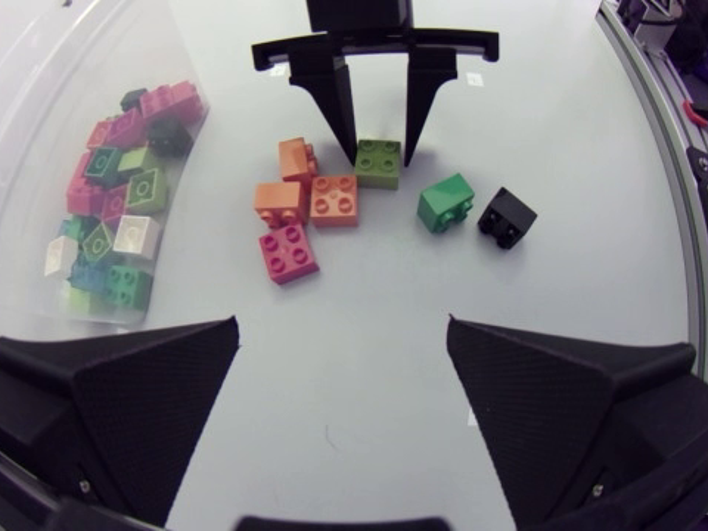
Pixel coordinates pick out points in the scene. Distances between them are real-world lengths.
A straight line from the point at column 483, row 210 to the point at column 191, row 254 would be 0.228 m long.
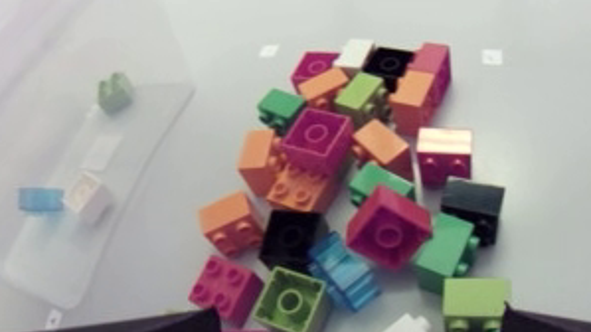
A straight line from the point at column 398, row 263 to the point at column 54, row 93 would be 0.233 m long.
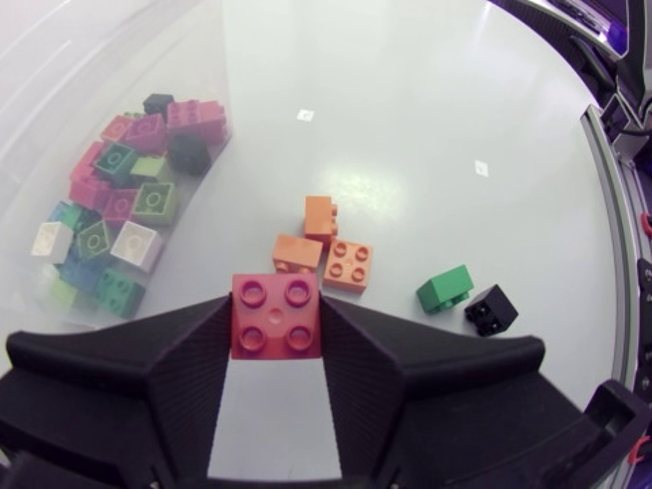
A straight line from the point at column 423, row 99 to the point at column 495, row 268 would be 0.210 m long.
